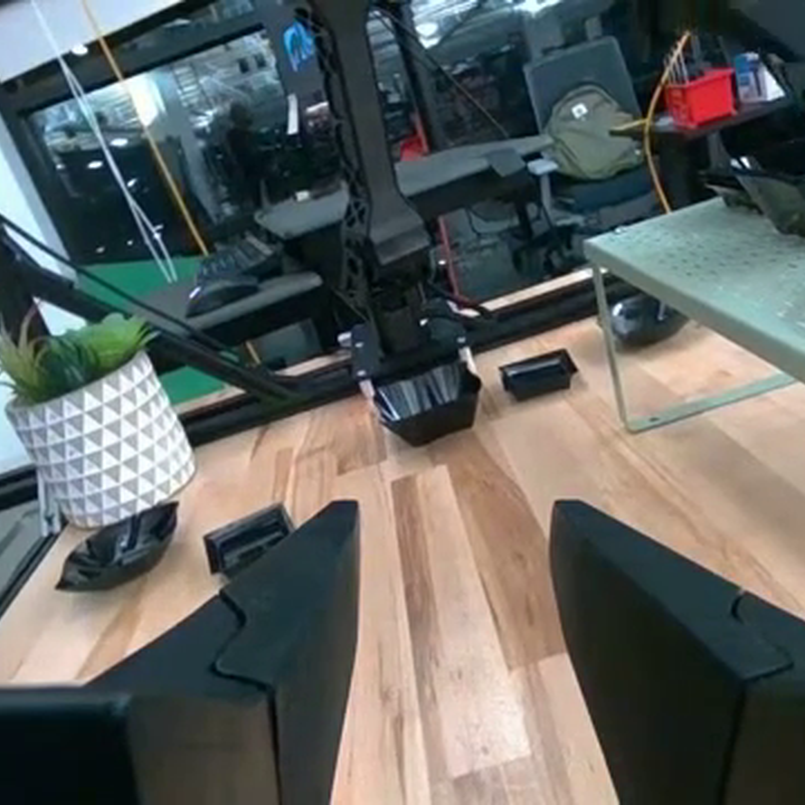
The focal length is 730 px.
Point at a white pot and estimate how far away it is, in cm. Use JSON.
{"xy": [106, 443], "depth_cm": 62.5}
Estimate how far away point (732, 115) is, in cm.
233.3
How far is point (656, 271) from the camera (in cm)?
36.4
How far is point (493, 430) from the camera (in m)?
0.576
